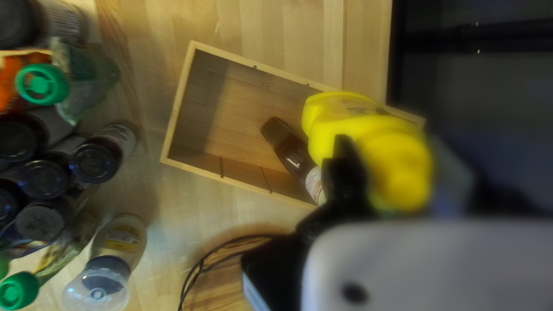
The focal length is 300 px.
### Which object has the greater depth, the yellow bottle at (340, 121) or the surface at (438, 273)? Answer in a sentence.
Between the yellow bottle at (340, 121) and the surface at (438, 273), the greater distance from the camera belongs to the yellow bottle at (340, 121).

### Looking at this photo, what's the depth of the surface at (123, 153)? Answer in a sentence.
The distance from the camera to the surface at (123, 153) is 32.8 centimetres.

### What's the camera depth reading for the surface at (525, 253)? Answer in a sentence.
The surface at (525, 253) is at a depth of 7.1 centimetres.

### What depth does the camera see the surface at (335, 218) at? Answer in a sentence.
The surface at (335, 218) appears at a camera distance of 10.8 centimetres.

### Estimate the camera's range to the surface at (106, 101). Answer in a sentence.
The surface at (106, 101) is at a depth of 38.7 centimetres.

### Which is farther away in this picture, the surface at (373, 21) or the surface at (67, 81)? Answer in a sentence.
When the surface at (373, 21) and the surface at (67, 81) are compared by camera distance, the farther is the surface at (373, 21).

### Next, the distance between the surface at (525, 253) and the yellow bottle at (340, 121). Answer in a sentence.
In the real scene, the surface at (525, 253) and the yellow bottle at (340, 121) are separated by 11.7 centimetres, point to point.

